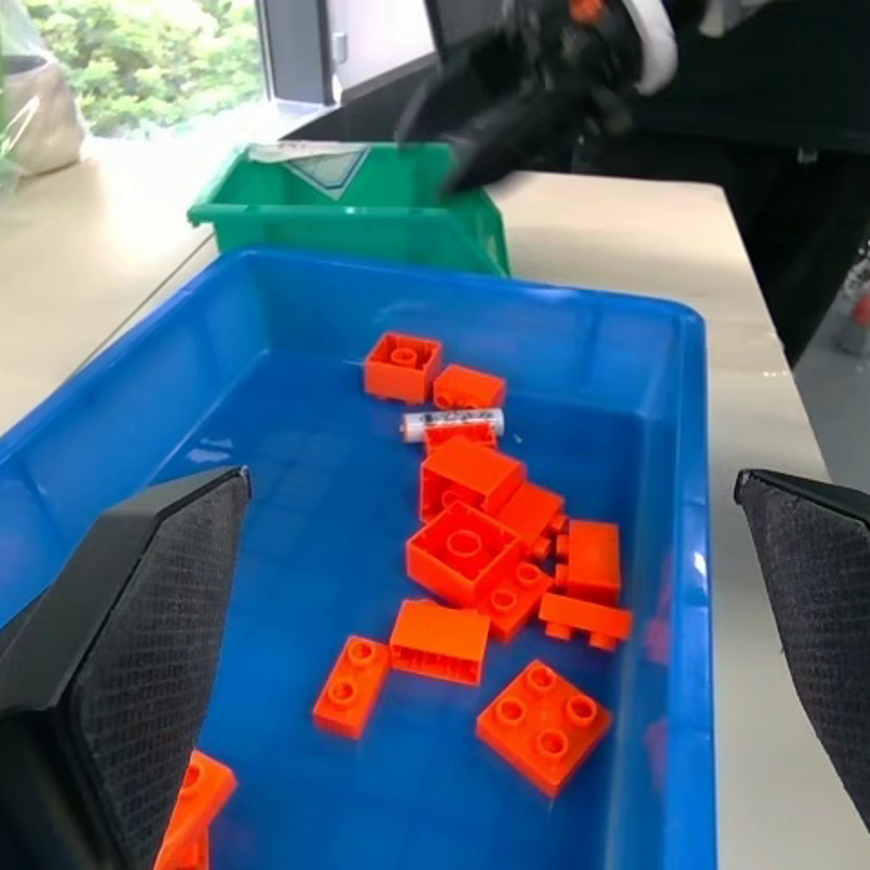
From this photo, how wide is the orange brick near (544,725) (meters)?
approx. 0.029 meters
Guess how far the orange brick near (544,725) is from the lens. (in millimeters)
approx. 207 millimeters
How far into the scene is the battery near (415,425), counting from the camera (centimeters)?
approx. 31.4 centimeters
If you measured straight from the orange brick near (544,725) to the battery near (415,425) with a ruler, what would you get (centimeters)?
approx. 14.5 centimeters
